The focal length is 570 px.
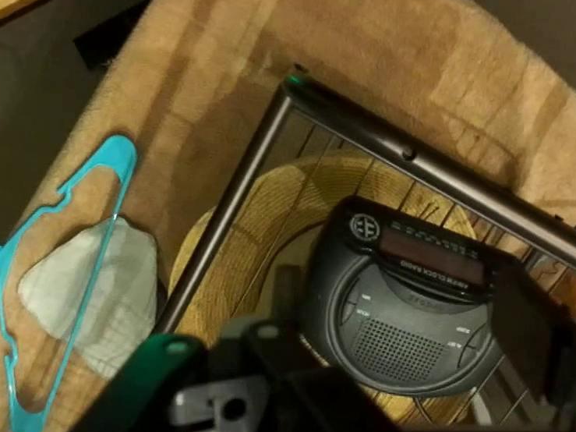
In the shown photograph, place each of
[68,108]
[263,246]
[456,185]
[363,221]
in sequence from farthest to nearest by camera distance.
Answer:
[68,108], [263,246], [363,221], [456,185]

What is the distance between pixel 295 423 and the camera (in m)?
0.095

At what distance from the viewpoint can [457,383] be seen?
14.08 inches

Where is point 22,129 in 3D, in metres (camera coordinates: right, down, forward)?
(-0.675, -0.220, 1.468)

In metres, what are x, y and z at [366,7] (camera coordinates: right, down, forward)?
(0.088, -0.233, 0.651)

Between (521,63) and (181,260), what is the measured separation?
443mm

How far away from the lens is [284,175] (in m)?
0.543

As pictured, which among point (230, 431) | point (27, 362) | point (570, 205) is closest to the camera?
point (230, 431)

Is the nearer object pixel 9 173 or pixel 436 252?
pixel 436 252

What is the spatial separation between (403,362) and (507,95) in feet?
1.420

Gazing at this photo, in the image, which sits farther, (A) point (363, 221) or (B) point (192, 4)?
(B) point (192, 4)

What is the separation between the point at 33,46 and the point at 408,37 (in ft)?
3.589

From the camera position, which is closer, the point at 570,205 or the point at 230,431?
the point at 230,431

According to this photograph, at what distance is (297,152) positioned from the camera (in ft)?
2.149

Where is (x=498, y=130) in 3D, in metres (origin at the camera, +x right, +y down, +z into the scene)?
(0.248, -0.100, 0.677)

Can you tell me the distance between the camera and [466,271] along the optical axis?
1.146 ft

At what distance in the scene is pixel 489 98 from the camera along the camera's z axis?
2.196 feet

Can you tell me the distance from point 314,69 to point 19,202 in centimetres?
113.4

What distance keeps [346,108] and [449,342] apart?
0.526 feet

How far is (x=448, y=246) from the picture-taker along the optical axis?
0.356 metres

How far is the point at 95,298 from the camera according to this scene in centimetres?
70.0

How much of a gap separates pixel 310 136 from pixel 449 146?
167 millimetres

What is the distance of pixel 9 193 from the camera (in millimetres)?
1510
